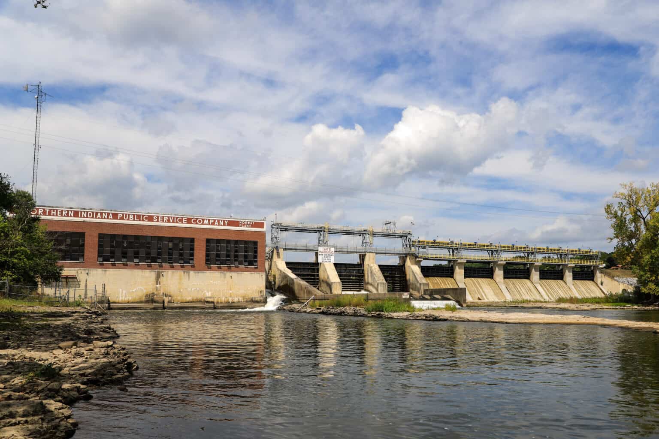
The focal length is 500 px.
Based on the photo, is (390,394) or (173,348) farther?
(173,348)

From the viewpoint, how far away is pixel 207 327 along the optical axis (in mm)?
39031

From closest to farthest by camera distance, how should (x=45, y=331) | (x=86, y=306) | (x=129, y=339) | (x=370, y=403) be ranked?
(x=370, y=403), (x=45, y=331), (x=129, y=339), (x=86, y=306)

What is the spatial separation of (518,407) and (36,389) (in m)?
12.4

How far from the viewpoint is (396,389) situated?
1559cm

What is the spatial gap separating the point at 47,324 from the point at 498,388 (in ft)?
79.6

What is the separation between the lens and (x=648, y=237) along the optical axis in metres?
76.1

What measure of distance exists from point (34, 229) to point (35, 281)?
6385 millimetres

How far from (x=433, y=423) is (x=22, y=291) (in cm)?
4512

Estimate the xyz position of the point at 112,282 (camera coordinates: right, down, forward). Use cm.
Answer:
(-2868, 830, 6600)

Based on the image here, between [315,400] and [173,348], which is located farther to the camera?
[173,348]

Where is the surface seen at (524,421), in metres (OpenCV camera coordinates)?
(4.71, 4.88, 12.05)

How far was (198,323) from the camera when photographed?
4369 centimetres

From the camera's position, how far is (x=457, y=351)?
24750 millimetres

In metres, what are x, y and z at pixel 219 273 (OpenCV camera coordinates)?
(-15.88, 7.74, 71.88)

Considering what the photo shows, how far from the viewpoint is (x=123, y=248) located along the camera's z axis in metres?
67.4

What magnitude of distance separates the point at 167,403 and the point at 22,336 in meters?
12.1

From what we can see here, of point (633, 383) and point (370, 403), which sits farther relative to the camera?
point (633, 383)

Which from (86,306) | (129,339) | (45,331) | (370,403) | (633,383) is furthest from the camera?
(86,306)

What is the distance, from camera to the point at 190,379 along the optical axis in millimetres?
16797

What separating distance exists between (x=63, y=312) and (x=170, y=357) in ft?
64.1

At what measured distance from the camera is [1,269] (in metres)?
39.2

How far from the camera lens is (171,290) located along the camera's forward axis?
68.8 m
